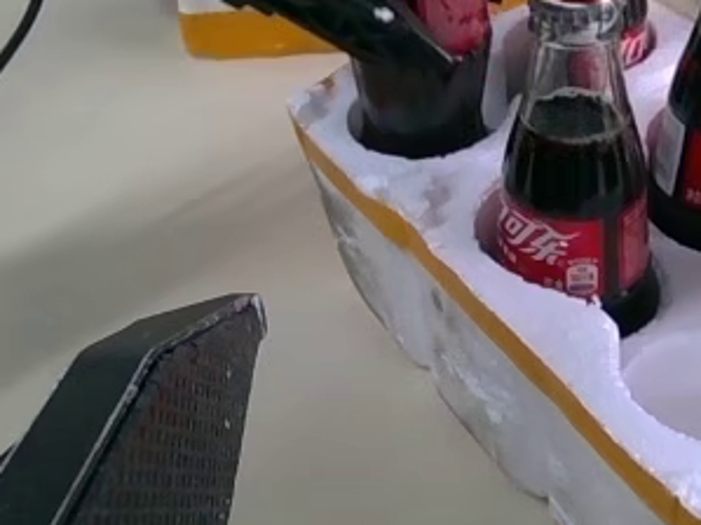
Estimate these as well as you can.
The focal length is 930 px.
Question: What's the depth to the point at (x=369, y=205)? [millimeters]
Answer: 335

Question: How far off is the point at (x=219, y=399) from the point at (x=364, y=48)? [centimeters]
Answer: 24.8

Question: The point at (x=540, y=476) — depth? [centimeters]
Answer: 31.4

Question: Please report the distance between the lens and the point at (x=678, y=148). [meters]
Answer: 0.316

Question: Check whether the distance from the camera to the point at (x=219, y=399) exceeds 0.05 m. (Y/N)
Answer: Y

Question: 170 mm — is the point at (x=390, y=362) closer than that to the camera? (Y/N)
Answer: N

